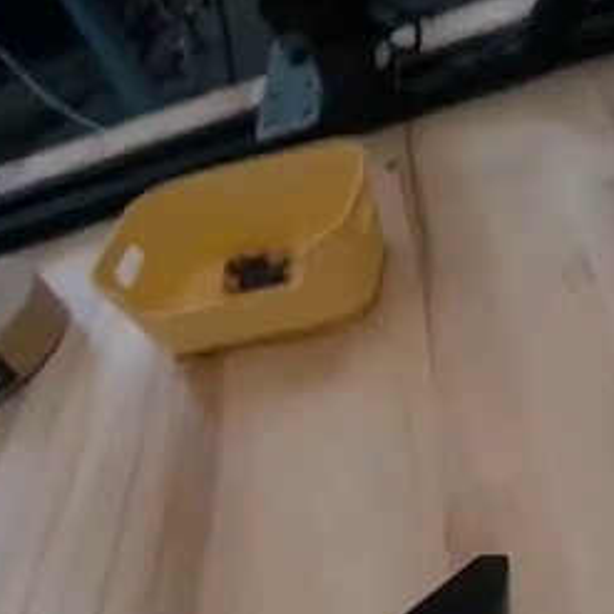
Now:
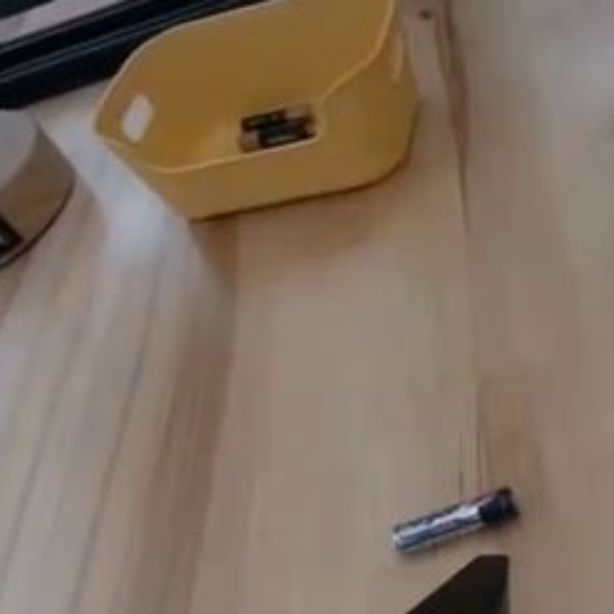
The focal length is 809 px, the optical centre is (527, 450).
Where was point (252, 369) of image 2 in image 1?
[236, 496]
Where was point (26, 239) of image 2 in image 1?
[20, 377]
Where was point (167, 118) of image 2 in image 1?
[156, 265]
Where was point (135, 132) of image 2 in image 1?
[127, 279]
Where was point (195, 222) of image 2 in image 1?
[182, 358]
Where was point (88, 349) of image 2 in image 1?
[81, 480]
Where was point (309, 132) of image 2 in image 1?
[288, 277]
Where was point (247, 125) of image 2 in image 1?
[231, 268]
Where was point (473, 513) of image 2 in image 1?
out of view
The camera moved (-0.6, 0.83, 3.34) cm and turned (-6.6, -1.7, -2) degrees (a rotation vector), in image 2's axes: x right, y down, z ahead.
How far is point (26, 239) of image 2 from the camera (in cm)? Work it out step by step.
In image 1: (20, 377)
Lens distortion: too large to triangulate
Depth by eye ≈ 45.3 cm
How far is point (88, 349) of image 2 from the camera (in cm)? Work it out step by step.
In image 1: (81, 480)
Lens distortion: small
Corrected for the turn = (81, 480) rotated by (6.6, 1.7, 2) degrees = (111, 372)
Disparity in x = 111 − 88 = 23 px
Pixels from centre = 111 − 527 = -416 px
Depth = (focal length × move right − pixels from centre × move ahead) / disparity = (809 × (-0.6) − (-416) × 3.34) / 23 = (-485.4 − (-1389.44)) / 23 = 904.04 / 23 = 39.3 cm
